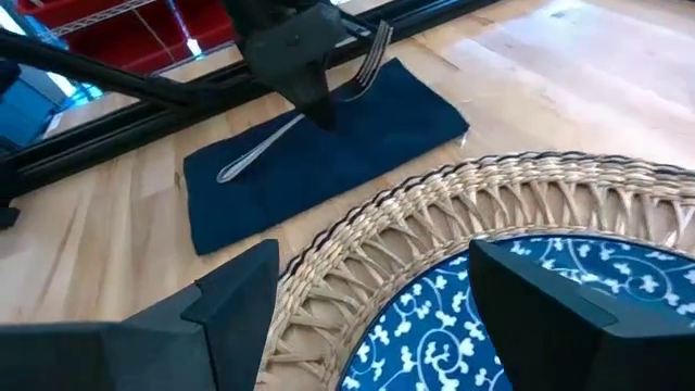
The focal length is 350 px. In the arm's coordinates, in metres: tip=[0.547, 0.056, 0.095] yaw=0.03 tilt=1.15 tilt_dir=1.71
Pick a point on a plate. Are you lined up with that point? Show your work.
Plate: at (447, 326)
Where the gripper would land, going straight down: (412, 359)
Error right in the picture ≈ 0.020 m
Error up in the picture ≈ 0.014 m
Picture right, in the arm's axes = (cos(yaw), sin(yaw)) = (cos(0.03), sin(0.03)) = (1.000, 0.030)
Picture up, in the arm's axes = (-sin(yaw), cos(yaw)) = (-0.030, 1.000)
Move = error right · picture right + error up · picture up = 0.020 · (1.000, 0.030) + 0.014 · (-0.030, 1.000) = (0.020, 0.015) m
Goal = tip + move = (0.547, 0.056) + (0.020, 0.015) = (0.567, 0.071) m
Length of the move = √(0.020² + 0.015²) = 0.025 m
Lined up (within 0.02 m)? 0.025 ≥ 0.02, so no
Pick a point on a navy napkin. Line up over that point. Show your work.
Navy napkin: at (325, 163)
Where the gripper would land, going straight down: (412, 359)
Error right in the picture ≈ -0.053 m
Error up in the picture ≈ 0.167 m
Picture right, in the arm's axes = (cos(yaw), sin(yaw)) = (cos(0.03), sin(0.03)) = (1.000, 0.030)
Picture up, in the arm's axes = (-sin(yaw), cos(yaw)) = (-0.030, 1.000)
Move = error right · picture right + error up · picture up = -0.053 · (1.000, 0.030) + 0.167 · (-0.030, 1.000) = (-0.058, 0.165) m
Goal = tip + move = (0.547, 0.056) + (-0.058, 0.165) = (0.489, 0.221) m
Length of the move = √((-0.058)² + 0.165²) = 0.175 m
Already lined up (within 0.02 m)? 0.175 ≥ 0.02, so no
